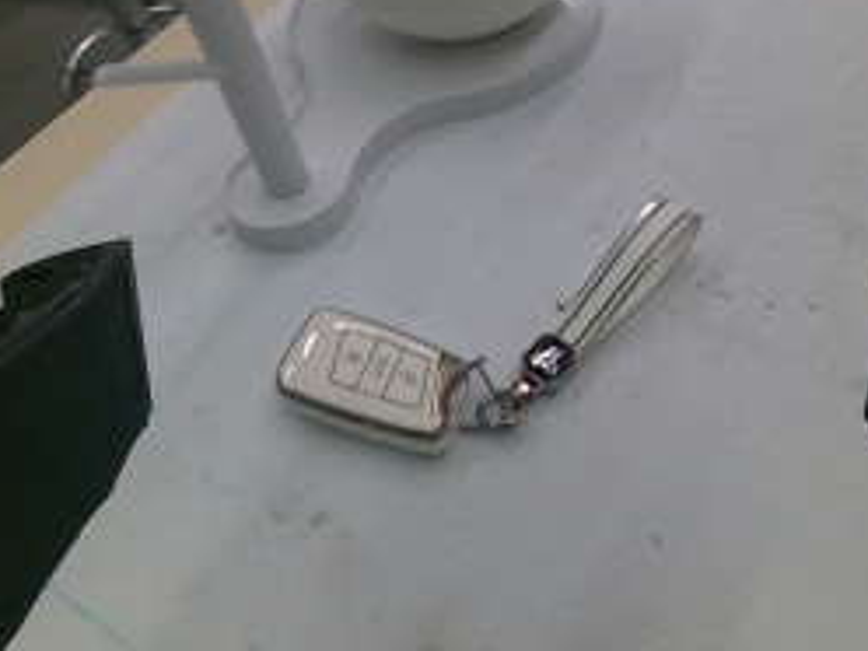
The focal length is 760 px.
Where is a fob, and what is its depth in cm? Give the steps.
Location: (372, 379)
Endpoints: (288, 352), (461, 410)
Span in pixels = √((461 - 288)² + (410 - 352)²) = 182 px
Actual span ≈ 6.4 cm
Depth = focal length · actual span / span in pixels = 760 · 6.4 / 182 = 26.7 cm
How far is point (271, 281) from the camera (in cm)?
31.2
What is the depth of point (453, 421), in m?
0.25
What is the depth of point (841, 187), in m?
0.30
